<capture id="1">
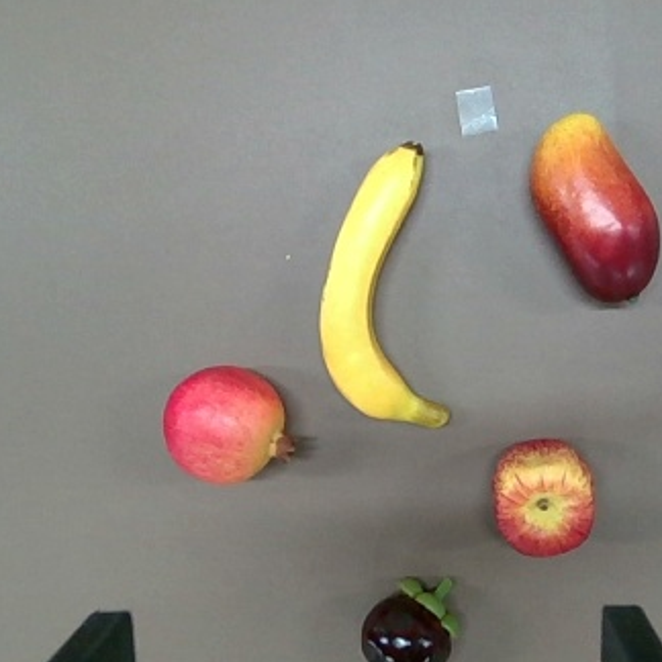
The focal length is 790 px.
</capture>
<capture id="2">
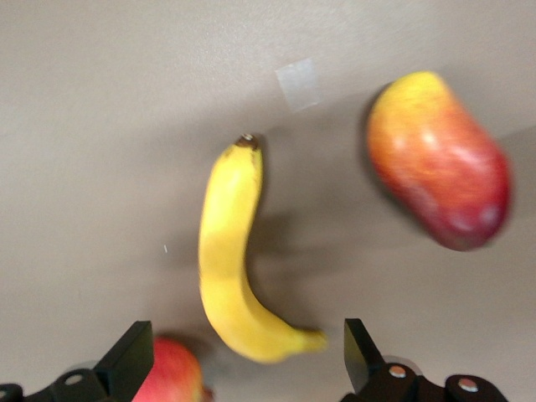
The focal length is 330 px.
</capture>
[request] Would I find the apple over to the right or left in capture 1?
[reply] Right
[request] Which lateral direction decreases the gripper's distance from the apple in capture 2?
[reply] Left
